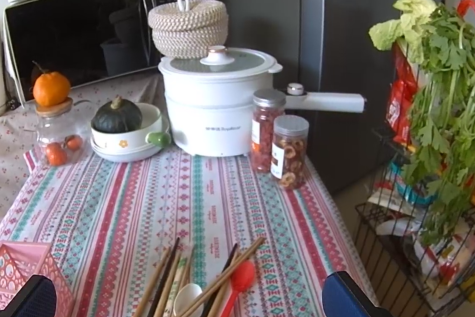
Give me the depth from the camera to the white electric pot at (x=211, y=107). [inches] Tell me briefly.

Somewhere near 22.3 inches.

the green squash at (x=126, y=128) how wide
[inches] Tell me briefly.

About 4.0 inches.

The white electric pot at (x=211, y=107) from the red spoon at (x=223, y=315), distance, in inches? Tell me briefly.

Estimated: 14.4 inches.

